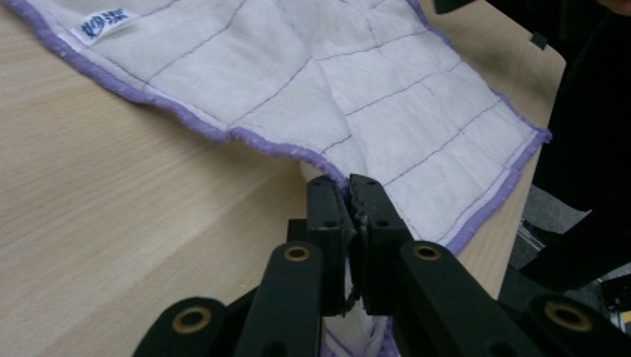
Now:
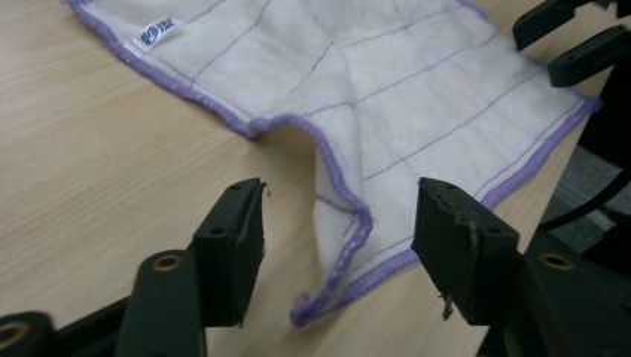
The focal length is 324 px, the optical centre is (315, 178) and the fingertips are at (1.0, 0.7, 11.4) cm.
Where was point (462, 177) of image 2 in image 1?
[440, 207]
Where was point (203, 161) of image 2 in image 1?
[156, 182]
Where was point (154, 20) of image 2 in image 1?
[99, 9]
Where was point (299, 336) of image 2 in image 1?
out of view
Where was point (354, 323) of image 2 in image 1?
out of view
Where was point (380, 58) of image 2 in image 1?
[355, 76]
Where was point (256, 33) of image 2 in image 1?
[227, 37]
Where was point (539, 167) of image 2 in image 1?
[507, 196]
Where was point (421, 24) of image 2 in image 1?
[393, 45]
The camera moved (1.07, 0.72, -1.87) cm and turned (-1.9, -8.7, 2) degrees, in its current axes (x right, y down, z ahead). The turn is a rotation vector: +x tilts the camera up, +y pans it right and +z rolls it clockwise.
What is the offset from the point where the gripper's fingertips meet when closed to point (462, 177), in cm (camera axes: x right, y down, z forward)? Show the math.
In image 1: (440, 207)
Lens distortion: small
With the camera's turn undone = (440, 207) rotated by (1.9, 8.7, -2) degrees = (501, 192)
Disparity in x = 501 - 462 = 39 px
Pixels from centre = 501 - 315 = 186 px
Depth = (focal length * move right - pixels from centre * move ahead) / disparity = (324 * 1.07 - 186 * (-1.87)) / 39 = (346.68 - (-347.82)) / 39 = 694.5 / 39 = 17.8 cm
Right of the camera = (x - centre x) * depth / focal length = (462 - 315) * 17.8 / 324 = 8.1 cm
Down from the camera = (y - centre y) * depth / focal length = (177 - 178) * 17.8 / 324 = -0.1 cm
Offset = (right, down, depth) - fingertips = (8.1, -0.1, 17.8) - (1.0, 0.7, 11.4) = (7.1, -0.8, 6.4) cm
Is that point where the fingertips would close? no
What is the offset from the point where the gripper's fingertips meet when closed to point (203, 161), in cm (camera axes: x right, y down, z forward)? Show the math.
In image 1: (156, 182)
Lens distortion: small
With the camera's turn undone = (156, 182) rotated by (1.9, 8.7, -2) degrees = (213, 176)
Disparity in y = 176 - 161 = 15 px
Pixels from centre = 176 - 178 = -2 px
Depth = (focal length * move down - pixels from centre * move ahead) / disparity = (324 * 0.72 - (-2) * (-1.87)) / 15 = (233.28 - 3.74) / 15 = 229.54 / 15 = 15.3 cm
Right of the camera = (x - centre x) * depth / focal length = (203 - 315) * 15.3 / 324 = -5.3 cm
Down from the camera = (y - centre y) * depth / focal length = (161 - 178) * 15.3 / 324 = -0.8 cm
Offset = (right, down, depth) - fingertips = (-5.3, -0.8, 15.3) - (1.0, 0.7, 11.4) = (-6.3, -1.5, 3.9) cm
Is that point where the fingertips would close? no
